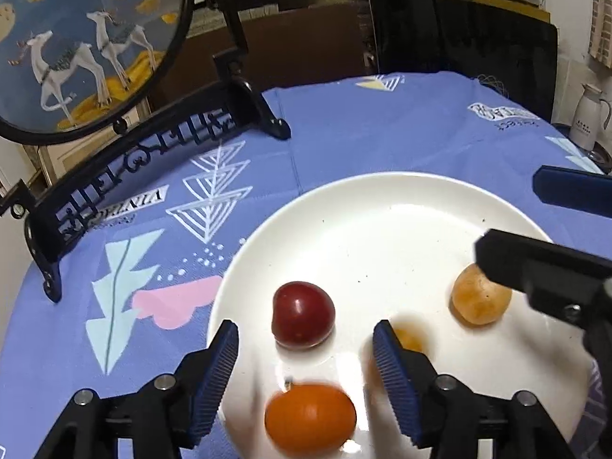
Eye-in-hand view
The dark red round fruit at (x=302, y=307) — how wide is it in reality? 35 mm
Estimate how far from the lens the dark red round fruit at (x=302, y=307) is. 157 mm
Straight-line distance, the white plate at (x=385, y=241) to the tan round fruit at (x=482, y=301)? 92 mm
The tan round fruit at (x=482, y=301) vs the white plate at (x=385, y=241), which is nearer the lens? The tan round fruit
